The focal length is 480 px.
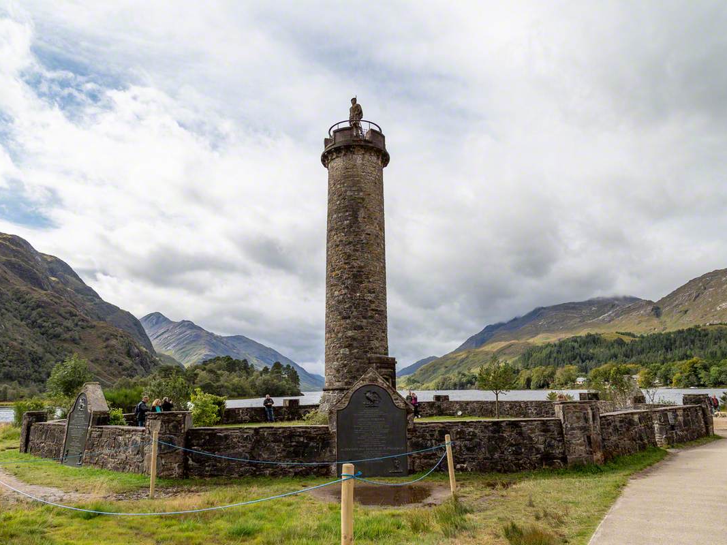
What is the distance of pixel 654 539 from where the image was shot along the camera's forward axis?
6.27m

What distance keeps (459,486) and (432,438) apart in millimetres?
1787

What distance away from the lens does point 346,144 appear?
23.1m

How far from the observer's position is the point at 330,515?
8064 millimetres

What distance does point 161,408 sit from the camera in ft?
57.5

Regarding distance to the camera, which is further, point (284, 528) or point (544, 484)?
point (544, 484)

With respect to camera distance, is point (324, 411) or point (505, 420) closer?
point (505, 420)

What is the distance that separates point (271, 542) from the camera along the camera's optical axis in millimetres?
6716

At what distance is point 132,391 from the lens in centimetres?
3240

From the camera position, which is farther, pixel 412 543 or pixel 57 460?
pixel 57 460

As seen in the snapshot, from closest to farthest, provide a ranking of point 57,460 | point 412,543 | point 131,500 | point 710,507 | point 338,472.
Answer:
point 412,543, point 710,507, point 131,500, point 338,472, point 57,460

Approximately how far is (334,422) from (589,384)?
73929mm

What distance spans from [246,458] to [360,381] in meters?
3.35

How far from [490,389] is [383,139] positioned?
55.4 ft

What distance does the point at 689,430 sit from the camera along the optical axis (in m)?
18.0

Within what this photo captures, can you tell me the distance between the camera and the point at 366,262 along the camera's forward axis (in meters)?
22.1

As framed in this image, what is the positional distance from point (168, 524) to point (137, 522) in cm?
55

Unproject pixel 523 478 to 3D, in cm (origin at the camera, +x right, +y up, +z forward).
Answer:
(369, -475, 1107)

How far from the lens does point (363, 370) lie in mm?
20877

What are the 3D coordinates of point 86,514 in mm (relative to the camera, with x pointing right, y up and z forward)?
(-4774, -4154, 8257)

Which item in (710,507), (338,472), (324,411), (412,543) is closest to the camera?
(412,543)

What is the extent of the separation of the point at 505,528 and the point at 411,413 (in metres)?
5.40

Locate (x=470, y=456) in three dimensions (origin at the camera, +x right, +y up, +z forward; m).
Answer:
(2.65, -4.54, 11.89)
